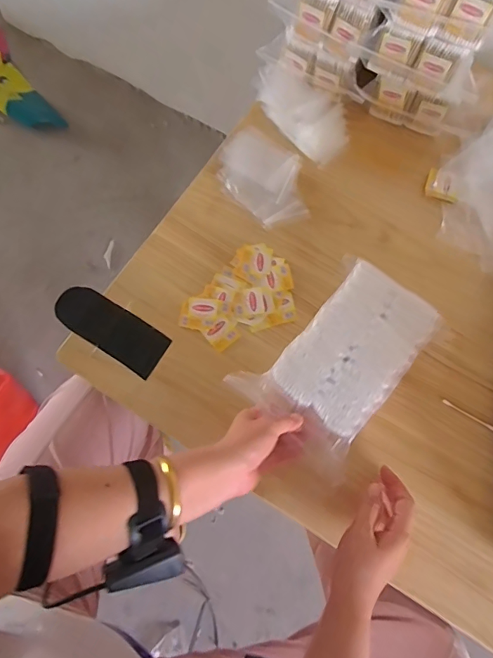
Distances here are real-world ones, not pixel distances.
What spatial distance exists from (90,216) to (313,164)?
72.7 cm

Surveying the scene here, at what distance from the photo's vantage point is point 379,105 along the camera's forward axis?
2.249ft

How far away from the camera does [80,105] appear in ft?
4.188

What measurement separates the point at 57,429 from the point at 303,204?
457mm

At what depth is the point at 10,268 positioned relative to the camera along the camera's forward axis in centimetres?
114.7

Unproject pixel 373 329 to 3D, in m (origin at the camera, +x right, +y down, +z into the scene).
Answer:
(0.150, 0.000, 0.532)

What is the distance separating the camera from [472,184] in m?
0.647

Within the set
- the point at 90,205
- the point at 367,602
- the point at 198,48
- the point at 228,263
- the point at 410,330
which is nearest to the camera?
the point at 367,602

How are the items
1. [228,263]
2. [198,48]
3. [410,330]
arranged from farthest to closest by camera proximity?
[198,48], [228,263], [410,330]

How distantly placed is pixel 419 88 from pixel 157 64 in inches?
38.70

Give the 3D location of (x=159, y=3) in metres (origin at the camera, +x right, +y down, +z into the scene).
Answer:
(-0.244, -0.915, 1.269)

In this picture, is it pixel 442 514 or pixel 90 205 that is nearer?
pixel 442 514

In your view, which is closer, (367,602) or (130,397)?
(367,602)

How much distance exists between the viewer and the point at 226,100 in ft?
4.556

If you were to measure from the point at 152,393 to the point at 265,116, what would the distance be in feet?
1.502

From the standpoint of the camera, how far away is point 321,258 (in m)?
0.648

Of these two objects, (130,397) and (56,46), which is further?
(56,46)

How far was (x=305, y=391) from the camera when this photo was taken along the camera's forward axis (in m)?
0.510

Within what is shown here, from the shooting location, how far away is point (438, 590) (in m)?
0.516

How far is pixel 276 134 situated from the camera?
0.686m

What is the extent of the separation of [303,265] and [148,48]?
1.068 m

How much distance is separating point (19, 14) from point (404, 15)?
1.182m

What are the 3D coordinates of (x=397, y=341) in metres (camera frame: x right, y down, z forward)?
(0.177, 0.014, 0.529)
